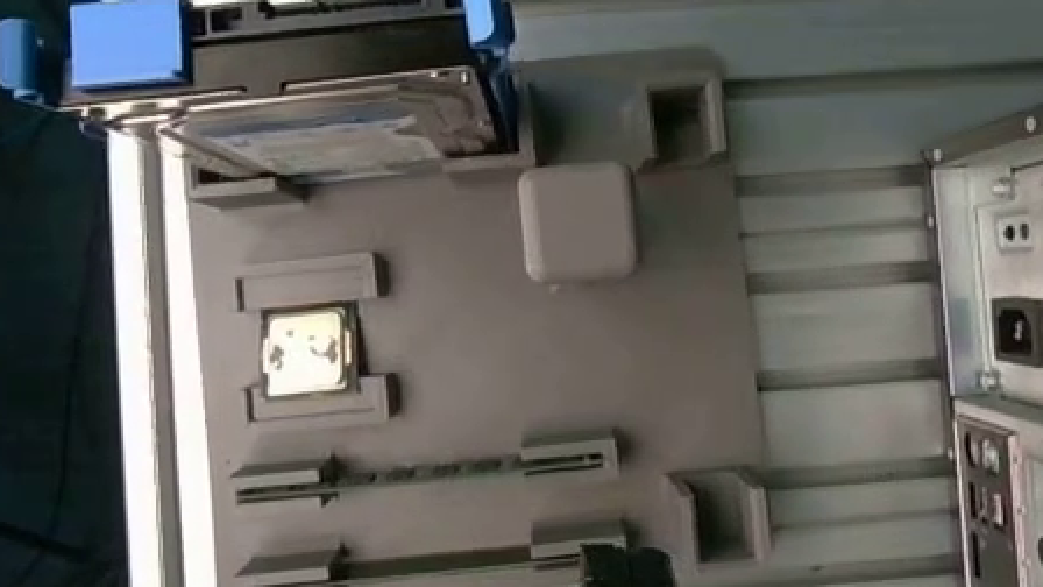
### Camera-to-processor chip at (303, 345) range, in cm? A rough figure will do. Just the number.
36

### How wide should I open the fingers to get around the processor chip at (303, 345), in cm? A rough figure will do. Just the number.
4

